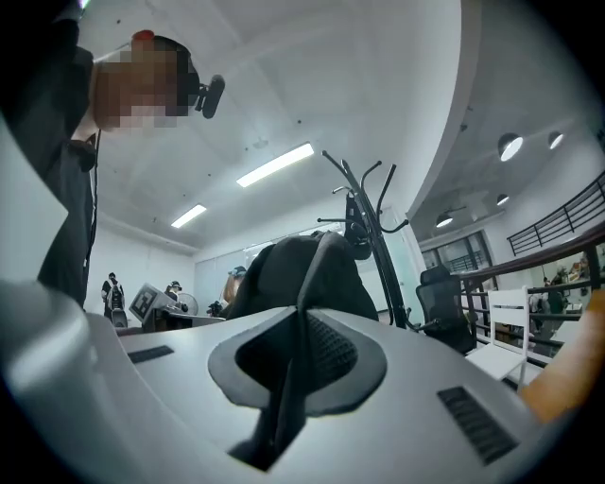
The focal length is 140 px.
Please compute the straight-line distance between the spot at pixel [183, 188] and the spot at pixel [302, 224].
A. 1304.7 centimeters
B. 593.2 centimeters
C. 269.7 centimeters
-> C
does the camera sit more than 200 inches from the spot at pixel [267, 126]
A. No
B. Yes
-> A
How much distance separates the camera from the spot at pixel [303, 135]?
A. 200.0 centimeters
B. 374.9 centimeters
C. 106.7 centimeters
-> A
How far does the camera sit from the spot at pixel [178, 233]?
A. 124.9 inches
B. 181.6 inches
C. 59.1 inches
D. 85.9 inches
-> A
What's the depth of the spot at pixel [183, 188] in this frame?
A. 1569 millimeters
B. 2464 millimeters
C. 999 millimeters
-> B
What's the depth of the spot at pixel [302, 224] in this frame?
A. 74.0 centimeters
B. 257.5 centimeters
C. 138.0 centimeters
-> B
